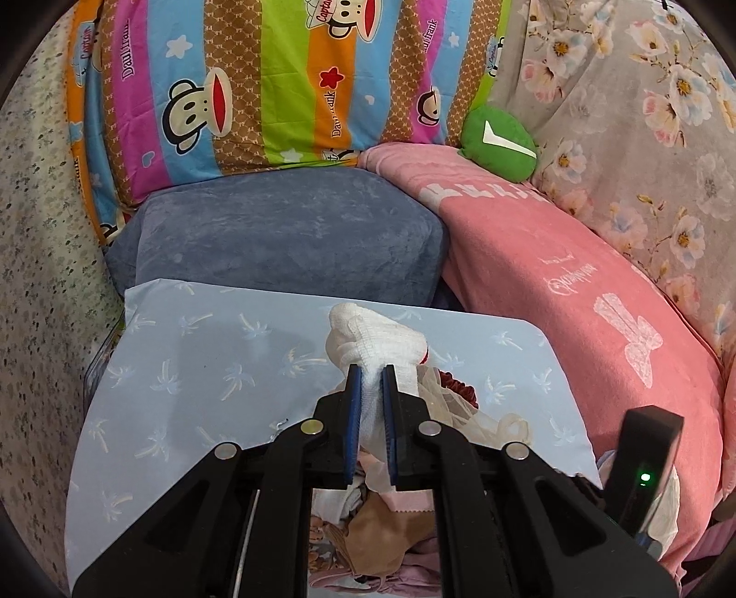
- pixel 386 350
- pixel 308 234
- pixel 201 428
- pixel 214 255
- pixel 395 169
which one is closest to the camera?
pixel 386 350

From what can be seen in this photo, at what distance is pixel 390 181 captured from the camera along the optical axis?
0.796m

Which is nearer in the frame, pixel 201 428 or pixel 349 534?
pixel 349 534

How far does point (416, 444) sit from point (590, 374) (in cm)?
50.8

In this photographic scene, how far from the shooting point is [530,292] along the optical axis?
496 mm

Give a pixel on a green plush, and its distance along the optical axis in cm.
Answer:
(499, 140), 91.9 cm

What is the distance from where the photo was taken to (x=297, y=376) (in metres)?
0.302

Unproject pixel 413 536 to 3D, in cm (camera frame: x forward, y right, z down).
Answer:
(15.0, 2.8, 17.0)

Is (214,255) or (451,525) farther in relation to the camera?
(214,255)

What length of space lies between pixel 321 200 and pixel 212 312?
0.412 metres

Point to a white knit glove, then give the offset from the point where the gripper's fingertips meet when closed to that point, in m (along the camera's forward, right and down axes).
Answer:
(375, 342), offset (0.000, 0.001, -0.015)

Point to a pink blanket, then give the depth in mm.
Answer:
[575,285], 486 mm

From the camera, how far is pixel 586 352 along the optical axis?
0.401 metres

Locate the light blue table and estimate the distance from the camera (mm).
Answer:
(184, 391), 254 mm

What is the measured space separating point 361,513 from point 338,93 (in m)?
0.864

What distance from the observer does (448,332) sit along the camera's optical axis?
1.290 ft

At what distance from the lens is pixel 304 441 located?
0.229ft

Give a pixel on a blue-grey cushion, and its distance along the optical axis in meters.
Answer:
[285,230], 0.515 meters

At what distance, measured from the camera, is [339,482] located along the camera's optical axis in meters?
0.064

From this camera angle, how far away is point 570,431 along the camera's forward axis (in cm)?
29.6

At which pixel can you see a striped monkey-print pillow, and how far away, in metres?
[257, 78], 0.476 metres

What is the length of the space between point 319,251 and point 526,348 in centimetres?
40.4

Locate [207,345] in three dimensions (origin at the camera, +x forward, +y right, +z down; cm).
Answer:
(30.4, -20.7, 5.5)
